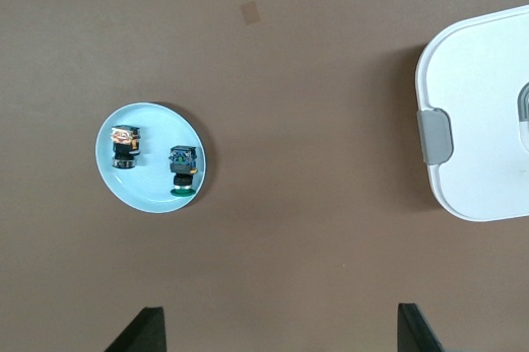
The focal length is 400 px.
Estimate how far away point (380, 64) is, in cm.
57.6
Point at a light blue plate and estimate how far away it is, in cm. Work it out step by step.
Location: (141, 187)
Opposite edges: (109, 116), (192, 199)
Span in the image = sqrt((192 - 109)^2 + (199 - 116)^2) = 117 px
Real span: about 18.5 cm
Distance from the camera = focal length * real span / span in the image = 400 * 18.5 / 117 = 63.2 cm
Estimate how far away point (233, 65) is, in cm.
59.6
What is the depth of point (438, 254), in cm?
65.1
